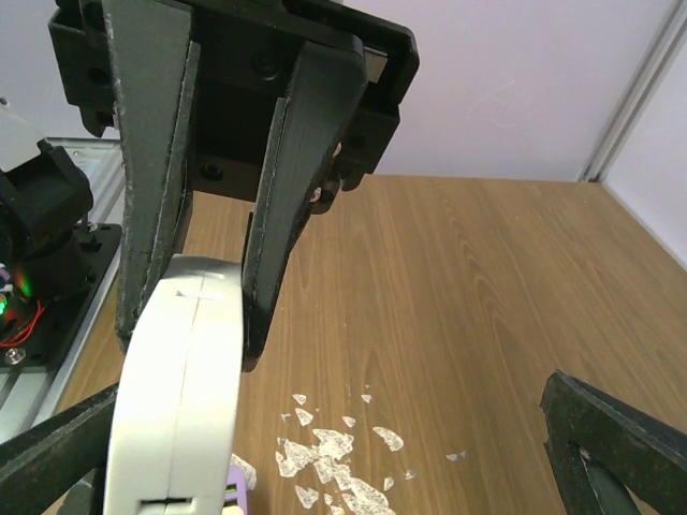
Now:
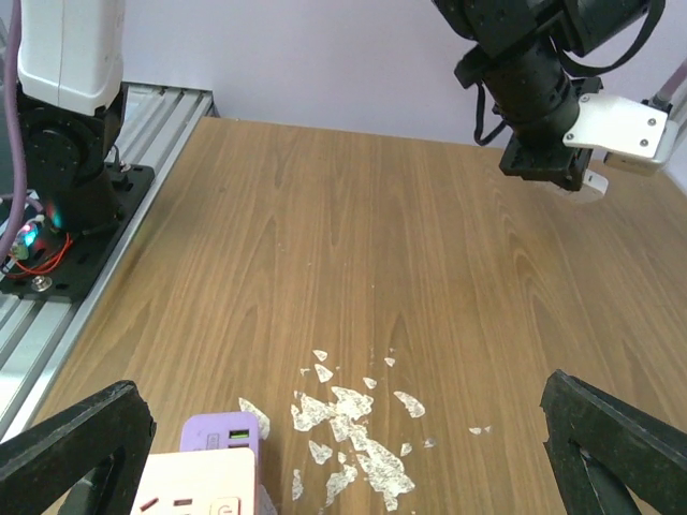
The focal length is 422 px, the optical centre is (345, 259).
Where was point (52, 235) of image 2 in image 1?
[22, 304]
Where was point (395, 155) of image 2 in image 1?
[356, 192]
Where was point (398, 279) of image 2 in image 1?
[368, 315]
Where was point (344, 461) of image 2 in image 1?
[330, 503]
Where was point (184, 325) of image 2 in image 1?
hidden
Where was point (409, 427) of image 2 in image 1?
[390, 461]
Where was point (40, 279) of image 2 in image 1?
[13, 351]
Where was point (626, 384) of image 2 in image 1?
hidden
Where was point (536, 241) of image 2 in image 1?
[494, 266]
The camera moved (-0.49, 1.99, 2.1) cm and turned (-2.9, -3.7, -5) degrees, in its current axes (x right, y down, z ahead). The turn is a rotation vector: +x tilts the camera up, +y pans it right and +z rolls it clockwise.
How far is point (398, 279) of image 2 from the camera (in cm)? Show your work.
Same point in image 1: (368, 315)
Lens distortion: small
With the camera's turn undone = (368, 315) rotated by (2.9, 3.7, 5) degrees = (391, 297)
Disparity in y = 297 - 279 = 18 px
Pixels from centre = 297 - 259 = 38 px
Depth = (focal length · move down - pixels from centre · move ahead) / disparity = (422 · 1.99 - 38 · 2.1) / 18 = (839.78 - 79.8) / 18 = 759.98 / 18 = 42.2 cm
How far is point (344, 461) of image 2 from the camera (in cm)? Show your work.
Same point in image 1: (330, 503)
Lens distortion: small
With the camera's turn undone = (330, 503) rotated by (2.9, 3.7, 5) degrees = (338, 474)
Disparity in y = 474 - 461 = 13 px
Pixels from centre = 474 - 259 = 215 px
Depth = (focal length · move down - pixels from centre · move ahead) / disparity = (422 · 1.99 - 215 · 2.1) / 13 = (839.78 - 451.5) / 13 = 388.28 / 13 = 29.9 cm
